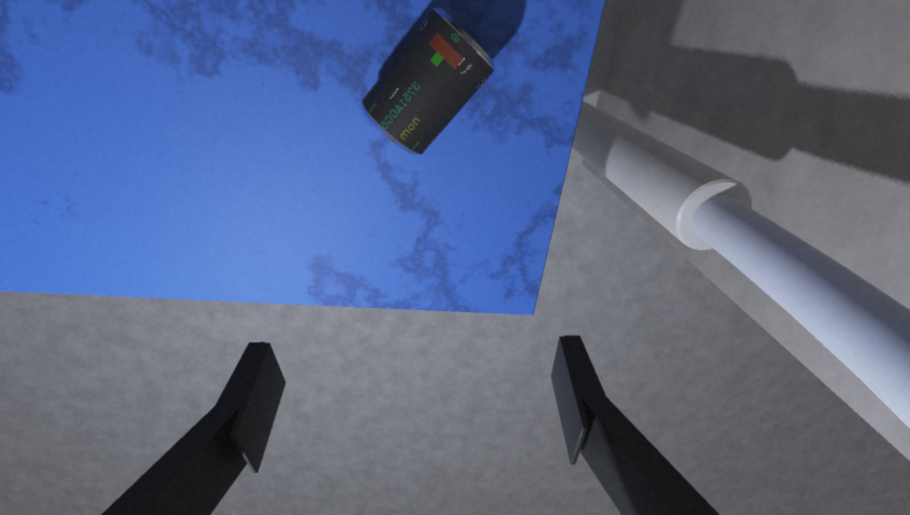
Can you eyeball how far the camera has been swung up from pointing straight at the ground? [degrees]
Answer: around 29°
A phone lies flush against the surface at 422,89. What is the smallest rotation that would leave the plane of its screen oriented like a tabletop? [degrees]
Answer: around 8°
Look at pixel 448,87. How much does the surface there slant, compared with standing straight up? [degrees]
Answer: around 73°
